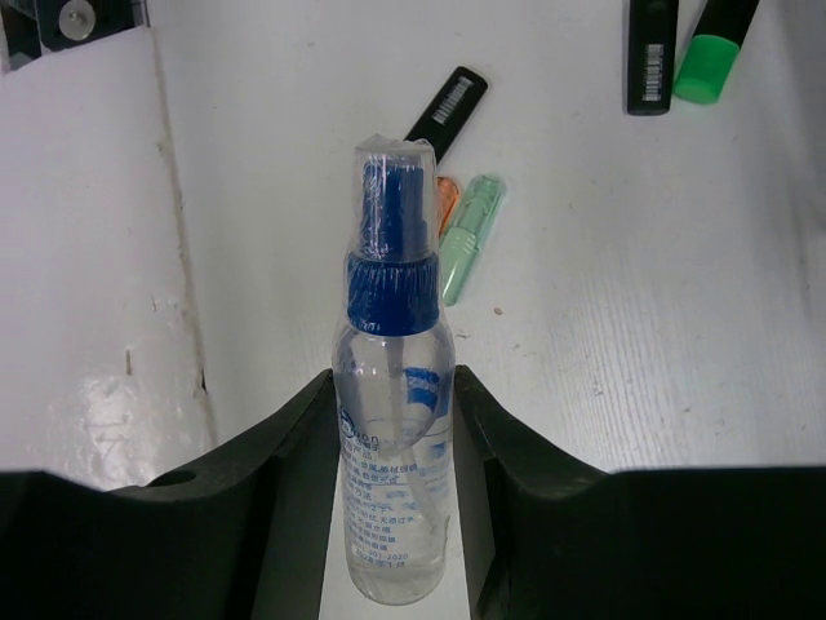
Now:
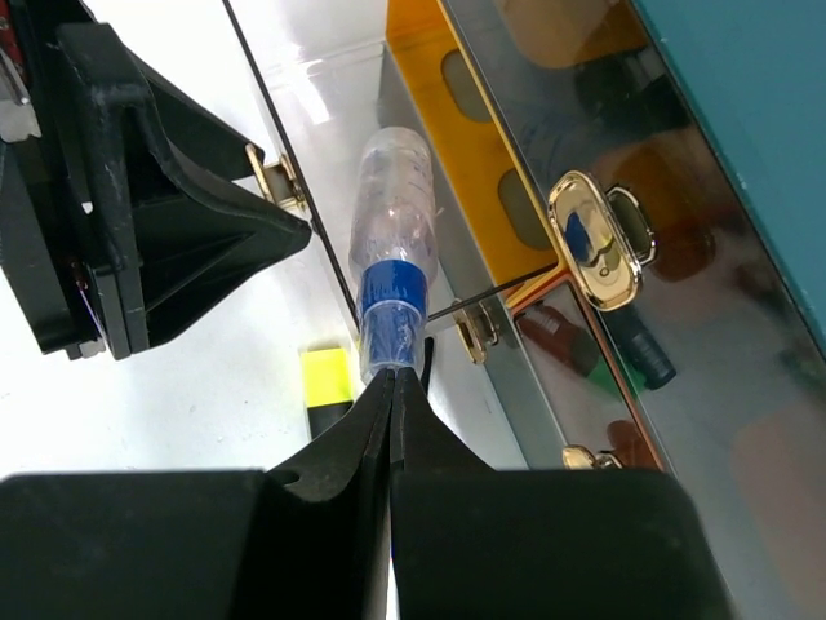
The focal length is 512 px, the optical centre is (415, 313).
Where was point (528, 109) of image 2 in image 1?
out of view
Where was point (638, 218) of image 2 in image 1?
out of view
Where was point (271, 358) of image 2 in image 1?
out of view
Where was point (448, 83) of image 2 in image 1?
out of view
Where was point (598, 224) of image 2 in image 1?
out of view
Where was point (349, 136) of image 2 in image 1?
out of view
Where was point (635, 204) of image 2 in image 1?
out of view
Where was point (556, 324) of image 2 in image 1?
out of view
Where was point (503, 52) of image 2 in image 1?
out of view
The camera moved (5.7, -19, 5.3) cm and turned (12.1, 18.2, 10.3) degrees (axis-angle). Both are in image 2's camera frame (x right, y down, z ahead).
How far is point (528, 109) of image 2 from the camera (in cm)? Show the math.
Same point in image 1: out of view, so can't triangulate
Depth by eye ~ 17.0 cm
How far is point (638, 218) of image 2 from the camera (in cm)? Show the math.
Same point in image 1: out of view, so can't triangulate
Depth by eye ~ 13.4 cm
